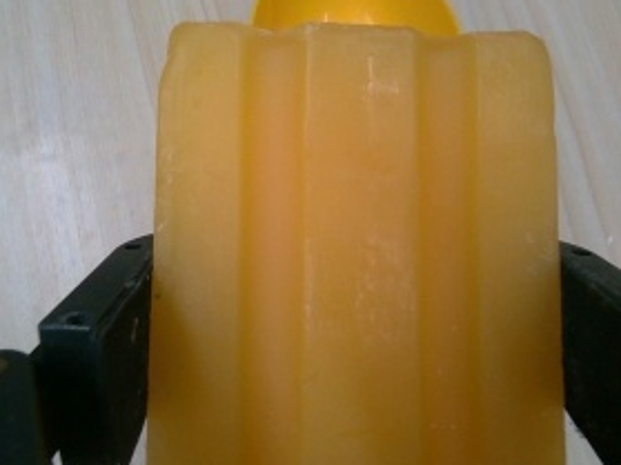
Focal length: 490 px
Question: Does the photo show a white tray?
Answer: No.

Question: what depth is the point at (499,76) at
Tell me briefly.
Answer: The camera is 7.8 cm from the point at (499,76).

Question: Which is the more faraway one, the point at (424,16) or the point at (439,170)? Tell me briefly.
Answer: The point at (424,16) is further.

